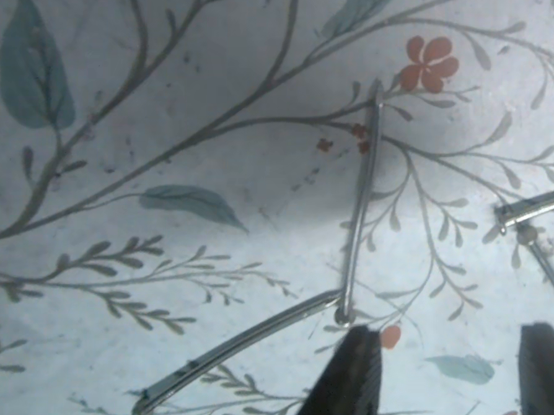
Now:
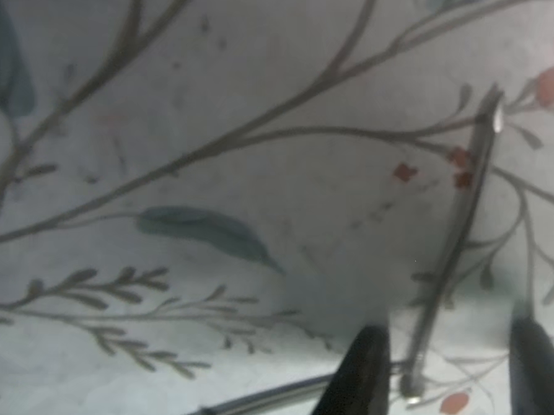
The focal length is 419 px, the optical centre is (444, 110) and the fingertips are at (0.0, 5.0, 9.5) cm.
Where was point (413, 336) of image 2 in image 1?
[342, 272]
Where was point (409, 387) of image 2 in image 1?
[343, 315]
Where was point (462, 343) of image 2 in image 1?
[386, 279]
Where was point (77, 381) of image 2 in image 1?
[89, 346]
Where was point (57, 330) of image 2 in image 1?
[77, 298]
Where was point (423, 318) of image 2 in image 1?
[348, 256]
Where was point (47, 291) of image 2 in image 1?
[71, 264]
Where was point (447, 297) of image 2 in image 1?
[368, 240]
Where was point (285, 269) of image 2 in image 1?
[248, 228]
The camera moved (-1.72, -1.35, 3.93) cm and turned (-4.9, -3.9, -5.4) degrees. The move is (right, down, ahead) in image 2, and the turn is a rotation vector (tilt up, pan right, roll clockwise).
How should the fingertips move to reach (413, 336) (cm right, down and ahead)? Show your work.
In image 1: (342, 272)
Lens distortion: small
With the camera's turn undone = (342, 272) rotated by (4.9, 3.9, 5.4) degrees = (362, 222)
Shift in y = 222 - 336 = -114 px
Pixels from centre = 222 - 110 = 112 px
Depth = (focal length * move down - pixels from centre * move ahead) / shift = (419 * (-1.35) - 112 * 3.93) / (-114) = (-565.65 - 440.16) / (-114) = -1005.81 / (-114) = 8.8 cm
Right of the camera: about -0.7 cm
Down from the camera: about 4.5 cm
From the fingertips = (right, down, depth) - fingertips = (-0.7, 4.5, 8.8) - (0.0, 5.0, 9.5) = (-0.7, -0.5, -0.7) cm
Is that point where the fingertips would close? yes
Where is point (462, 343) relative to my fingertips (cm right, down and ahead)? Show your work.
In image 1: (386, 279)
Lens distortion: small
With the camera's turn undone = (386, 279) rotated by (4.9, 3.9, 5.4) degrees = (403, 233)
Shift in y = 233 - 343 = -110 px
Pixels from centre = 233 - 110 = 123 px
Depth = (focal length * move down - pixels from centre * move ahead) / shift = (419 * (-1.35) - 123 * 3.93) / (-110) = (-565.65 - 483.39) / (-110) = -1049.04 / (-110) = 9.5 cm
Right of the camera: about 0.4 cm
Down from the camera: about 5.0 cm
From the fingertips = (right, down, depth) - fingertips = (0.4, 5.0, 9.5) - (0.0, 5.0, 9.5) = (0.4, 0.0, 0.0) cm
Is that point where the fingertips would close? yes
